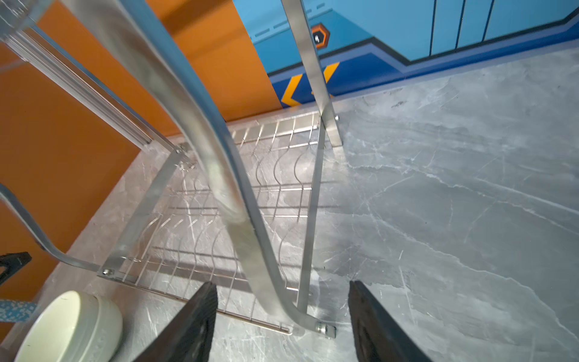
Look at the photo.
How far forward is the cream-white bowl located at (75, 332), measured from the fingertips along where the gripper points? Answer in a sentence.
In the gripper's forward direction, the gap from the tips to the cream-white bowl located at (75, 332) measures 9.8 centimetres.
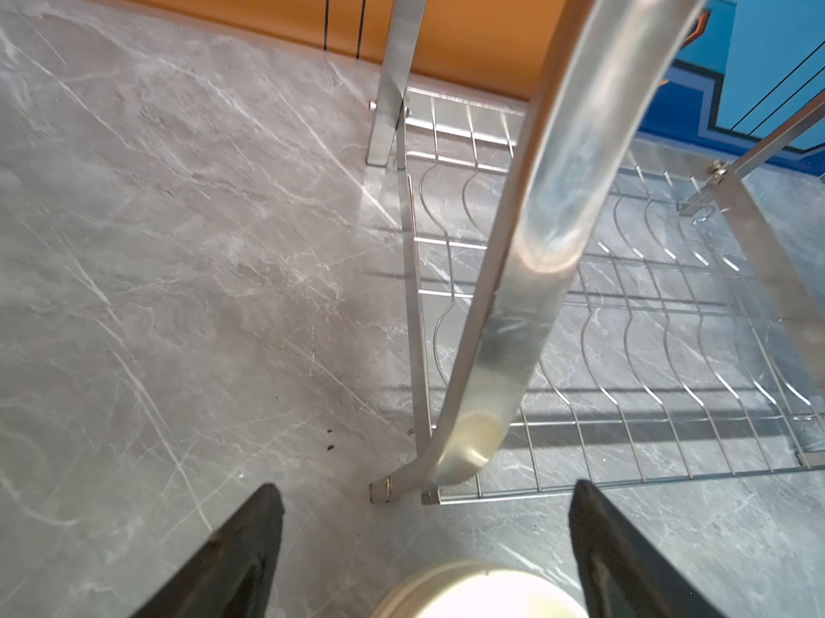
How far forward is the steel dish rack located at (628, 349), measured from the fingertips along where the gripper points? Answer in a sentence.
In the gripper's forward direction, the gap from the tips to the steel dish rack located at (628, 349) measures 21.2 centimetres.
